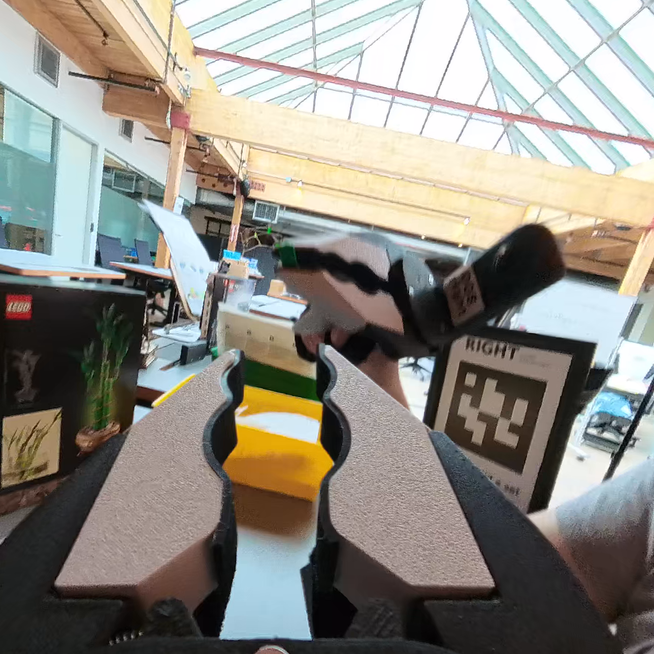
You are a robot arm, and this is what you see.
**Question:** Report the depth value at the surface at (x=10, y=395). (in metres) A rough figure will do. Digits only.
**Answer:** 0.39

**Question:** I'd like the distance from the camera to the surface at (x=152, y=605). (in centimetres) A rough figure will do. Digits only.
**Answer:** 5

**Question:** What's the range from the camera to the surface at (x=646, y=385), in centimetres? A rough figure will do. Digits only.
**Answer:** 439

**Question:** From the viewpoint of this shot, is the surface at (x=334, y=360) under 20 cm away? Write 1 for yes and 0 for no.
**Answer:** 1

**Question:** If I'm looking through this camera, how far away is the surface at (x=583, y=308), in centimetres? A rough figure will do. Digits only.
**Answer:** 380

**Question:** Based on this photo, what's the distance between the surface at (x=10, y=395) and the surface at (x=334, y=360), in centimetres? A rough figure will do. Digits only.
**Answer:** 44

